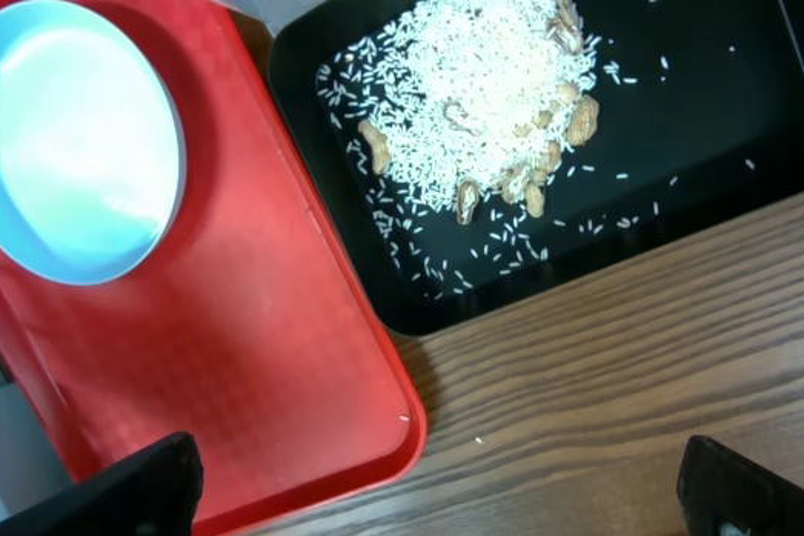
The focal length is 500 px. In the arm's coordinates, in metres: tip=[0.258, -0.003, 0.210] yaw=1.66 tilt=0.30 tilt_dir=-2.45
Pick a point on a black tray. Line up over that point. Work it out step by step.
Black tray: at (774, 100)
Going straight down, the gripper lands at: (503, 269)
Offset right in the picture ≈ 0.140 m
Offset up in the picture ≈ 0.096 m
Picture right, in the arm's axes = (cos(yaw), sin(yaw)) = (cos(1.66), sin(1.66)) = (-0.089, 0.996)
Picture up, in the arm's axes = (-sin(yaw), cos(yaw)) = (-0.996, -0.089)
Move = offset right · picture right + offset up · picture up = 0.140 · (-0.089, 0.996) + 0.096 · (-0.996, -0.089) = (-0.108, 0.131) m
Target = tip + move = (0.258, -0.003) + (-0.108, 0.131) = (0.150, 0.128) m
Distance to move = √((-0.108)² + 0.131²) = 0.170 m
Lined up to begin with (within 0.02 m)? 0.170 ≥ 0.02, so no
